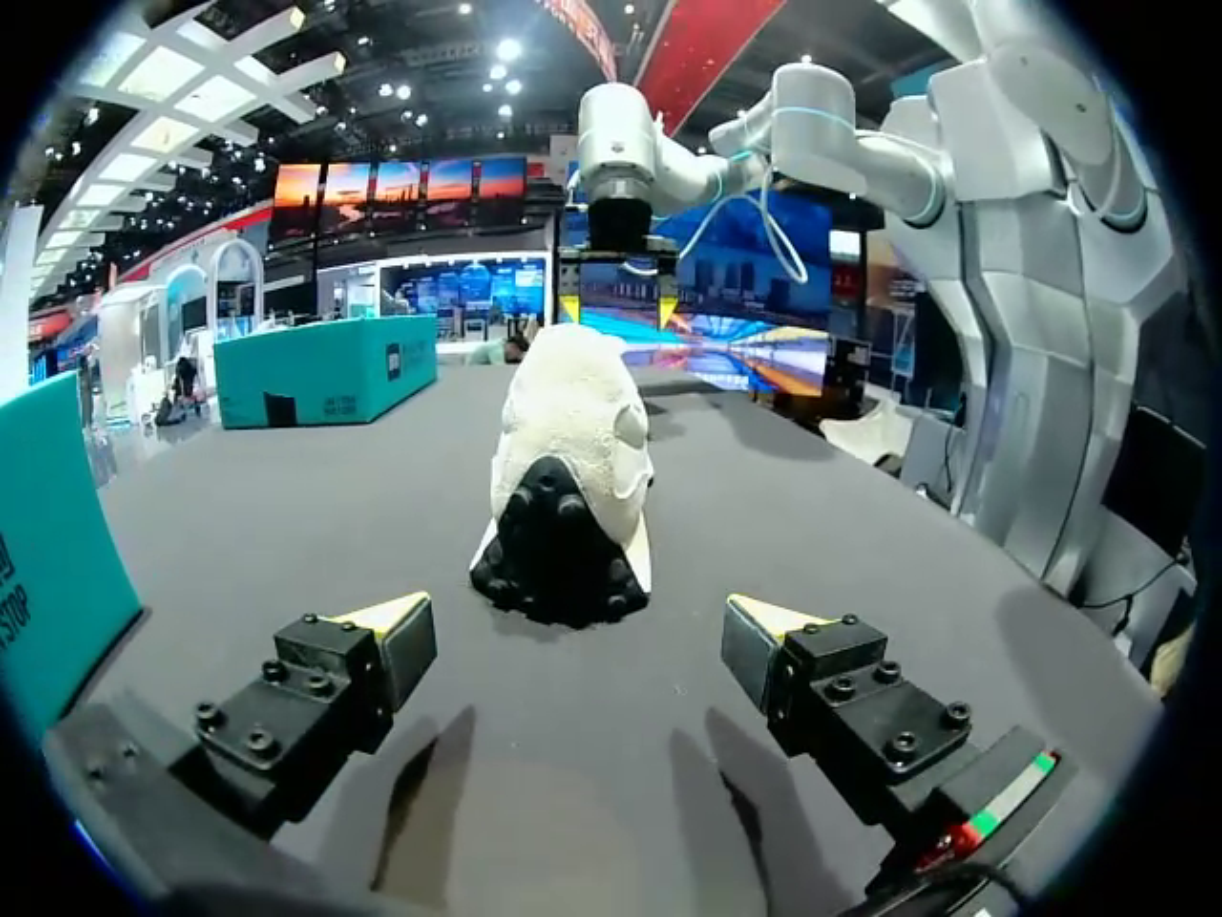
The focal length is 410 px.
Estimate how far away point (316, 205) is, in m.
4.028
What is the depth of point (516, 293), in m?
5.316
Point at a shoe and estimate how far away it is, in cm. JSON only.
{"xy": [569, 467], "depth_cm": 15.3}
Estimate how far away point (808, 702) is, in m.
0.059
